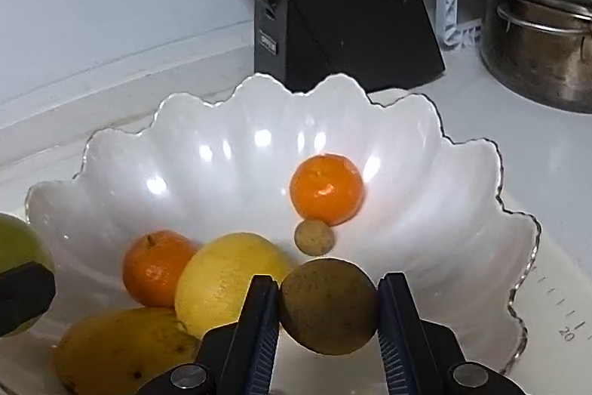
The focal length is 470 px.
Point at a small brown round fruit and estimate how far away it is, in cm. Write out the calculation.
Position in the image: (329, 301)
Edge pixels: (329, 257), (329, 354)
Span in the image = 354 - 257 = 97 px
Actual span ~ 2.5 cm
Depth = focal length * actual span / span in the image = 470 * 2.5 / 97 = 12.1 cm
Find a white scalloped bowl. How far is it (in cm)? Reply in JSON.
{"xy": [208, 168], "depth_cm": 32.8}
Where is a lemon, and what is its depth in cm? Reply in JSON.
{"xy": [213, 285], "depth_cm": 20.7}
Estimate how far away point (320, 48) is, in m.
0.372
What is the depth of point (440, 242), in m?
0.257
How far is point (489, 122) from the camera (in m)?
0.393
